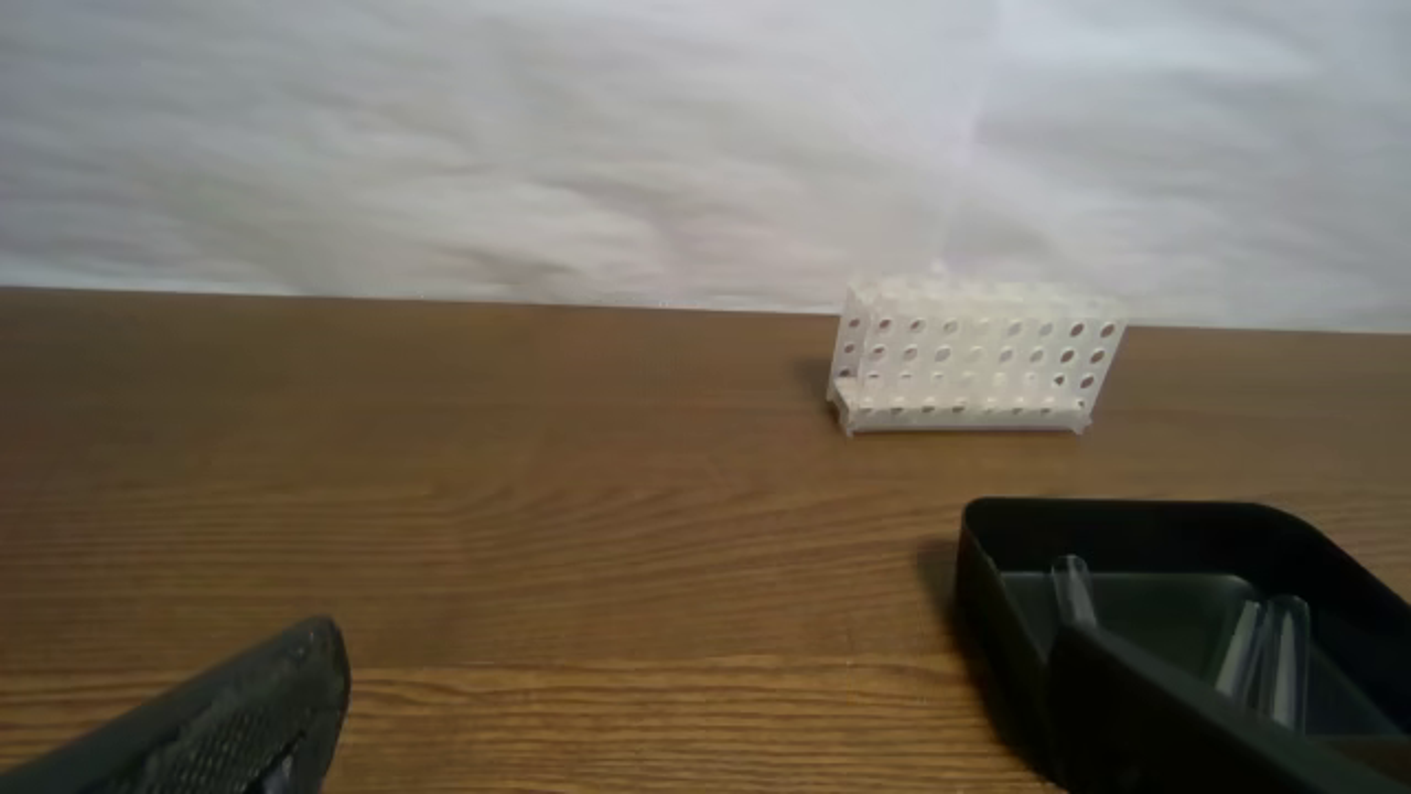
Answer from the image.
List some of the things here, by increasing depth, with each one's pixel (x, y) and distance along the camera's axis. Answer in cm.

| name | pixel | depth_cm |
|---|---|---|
| clear test tube | [1282, 691] | 31.3 |
| clear test tube | [1237, 671] | 32.1 |
| clear test tube | [1070, 574] | 36.2 |
| black plastic tray | [1173, 578] | 37.1 |

